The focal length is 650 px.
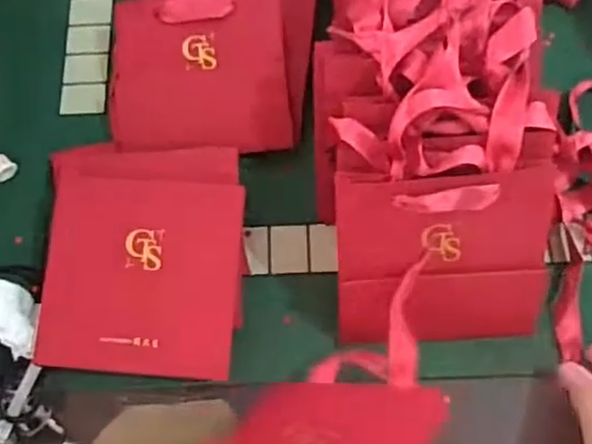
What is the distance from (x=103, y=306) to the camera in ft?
1.52

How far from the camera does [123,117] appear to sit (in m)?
0.53

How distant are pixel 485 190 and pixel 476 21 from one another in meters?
0.12

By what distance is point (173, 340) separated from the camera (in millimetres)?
455

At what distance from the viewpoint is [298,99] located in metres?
0.53

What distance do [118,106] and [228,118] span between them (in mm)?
94

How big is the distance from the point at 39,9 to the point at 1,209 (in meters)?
0.20

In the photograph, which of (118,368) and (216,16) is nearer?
(118,368)

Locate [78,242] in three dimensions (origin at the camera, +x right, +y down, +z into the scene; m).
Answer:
(-0.160, 0.015, 0.475)

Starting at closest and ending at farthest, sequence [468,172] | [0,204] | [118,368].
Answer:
[468,172] → [118,368] → [0,204]

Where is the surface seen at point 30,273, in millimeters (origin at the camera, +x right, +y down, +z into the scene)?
(-213, 41, 516)

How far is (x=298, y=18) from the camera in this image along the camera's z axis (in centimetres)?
54.0

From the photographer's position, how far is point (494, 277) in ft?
1.44

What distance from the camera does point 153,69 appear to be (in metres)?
0.54

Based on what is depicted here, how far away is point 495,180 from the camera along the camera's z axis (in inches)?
16.01

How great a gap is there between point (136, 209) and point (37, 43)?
0.21m

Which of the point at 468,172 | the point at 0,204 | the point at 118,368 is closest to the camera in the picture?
the point at 468,172

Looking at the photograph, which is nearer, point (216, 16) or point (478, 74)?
point (478, 74)

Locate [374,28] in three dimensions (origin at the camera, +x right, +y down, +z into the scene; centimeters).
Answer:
(5.3, -13.0, 43.7)

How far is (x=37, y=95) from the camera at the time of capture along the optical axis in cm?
55.8

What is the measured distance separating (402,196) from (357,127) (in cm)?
5.2

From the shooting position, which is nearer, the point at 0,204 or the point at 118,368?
the point at 118,368

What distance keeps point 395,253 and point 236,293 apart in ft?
0.39
